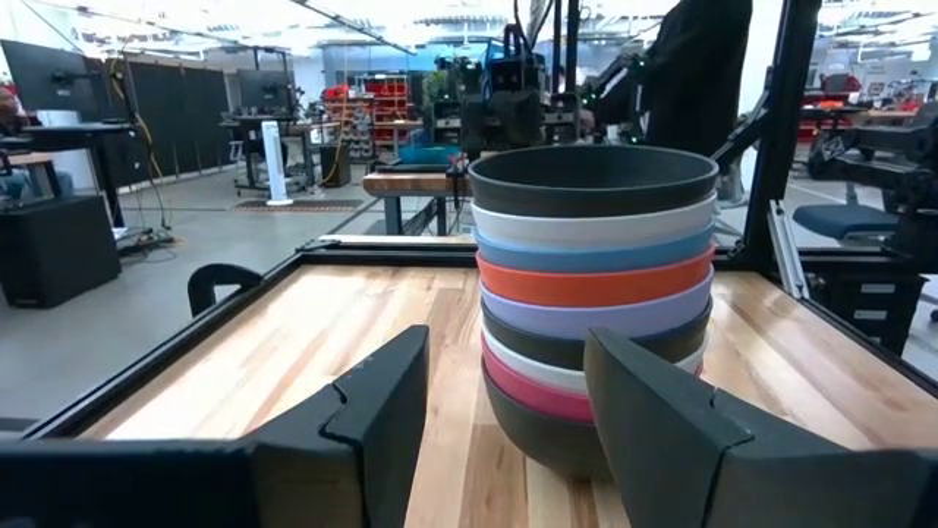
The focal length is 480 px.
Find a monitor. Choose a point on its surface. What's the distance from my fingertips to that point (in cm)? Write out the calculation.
Where the fingertips would meet: at (516, 350), depth: about 11.0 cm
Monitor: at (53, 79), depth: about 331.5 cm
Ahead = object depth - fingertip depth = 331.5 - 11.0 = 320.5 cm
Right of the fingertips: about -296.5 cm
Down from the fingertips: about -134.4 cm
Distance = sqrt(ahead^2 + right^2 + down^2) = sqrt(320.5^2 + (-296.5)^2 + (-134.4)^2) = 456.8 cm
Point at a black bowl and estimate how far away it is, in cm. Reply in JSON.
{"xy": [676, 343], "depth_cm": 25.1}
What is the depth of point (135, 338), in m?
2.348
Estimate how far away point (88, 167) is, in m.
3.534
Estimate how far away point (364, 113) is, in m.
4.927
